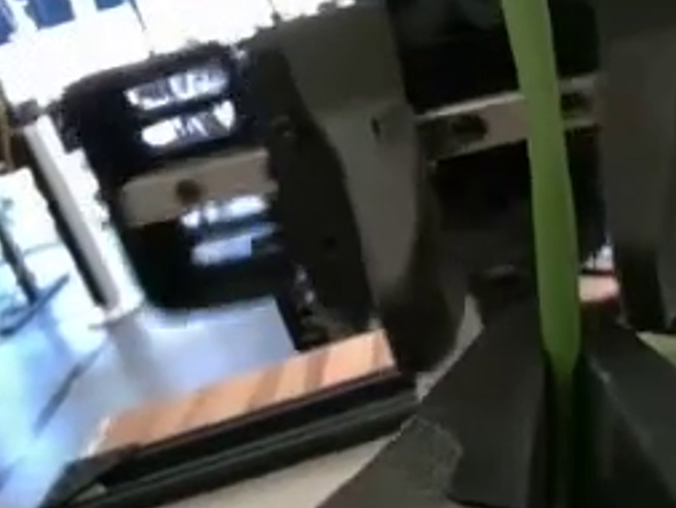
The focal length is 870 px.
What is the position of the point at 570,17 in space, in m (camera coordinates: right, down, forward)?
(0.047, -0.048, 0.168)

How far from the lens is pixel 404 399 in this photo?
25.71 inches

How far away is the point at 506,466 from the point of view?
66 mm

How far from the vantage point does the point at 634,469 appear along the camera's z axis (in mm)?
70

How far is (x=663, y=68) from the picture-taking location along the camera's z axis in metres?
0.14

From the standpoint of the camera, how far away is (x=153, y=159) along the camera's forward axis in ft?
0.63

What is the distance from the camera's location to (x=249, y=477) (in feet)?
2.18

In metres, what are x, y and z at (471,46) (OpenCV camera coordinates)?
(0.026, -0.040, 0.163)

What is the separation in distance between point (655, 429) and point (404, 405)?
58.4 cm

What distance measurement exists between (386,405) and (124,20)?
3622 mm

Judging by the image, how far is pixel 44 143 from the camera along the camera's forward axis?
12.445 feet

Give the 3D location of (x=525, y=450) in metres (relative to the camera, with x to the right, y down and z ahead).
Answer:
(0.015, 0.016, 0.069)

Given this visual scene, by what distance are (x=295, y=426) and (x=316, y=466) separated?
0.142 ft

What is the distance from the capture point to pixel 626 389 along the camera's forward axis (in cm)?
7.9

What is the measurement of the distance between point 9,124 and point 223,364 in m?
1.52

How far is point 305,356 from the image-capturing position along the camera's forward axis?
815mm

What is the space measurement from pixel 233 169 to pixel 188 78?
0.02 metres

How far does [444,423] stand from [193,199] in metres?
0.13
